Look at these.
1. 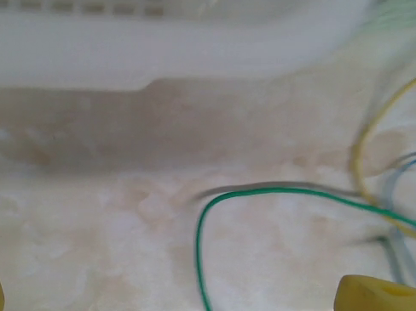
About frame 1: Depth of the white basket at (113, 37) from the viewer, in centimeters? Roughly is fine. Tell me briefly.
Depth: 8 cm.
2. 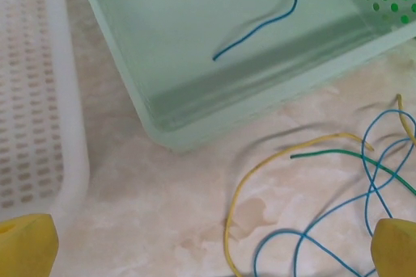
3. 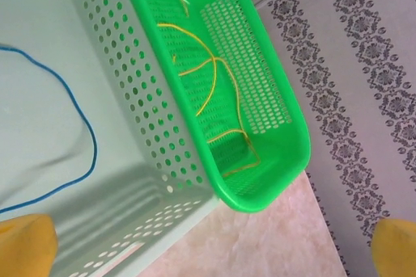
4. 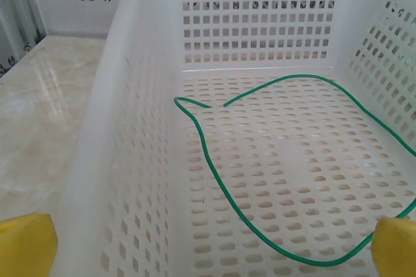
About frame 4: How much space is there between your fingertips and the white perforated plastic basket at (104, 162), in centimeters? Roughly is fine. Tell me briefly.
About 6 cm straight-line.
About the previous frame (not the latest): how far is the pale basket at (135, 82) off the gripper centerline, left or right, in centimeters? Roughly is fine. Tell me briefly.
9 cm to the left, approximately.
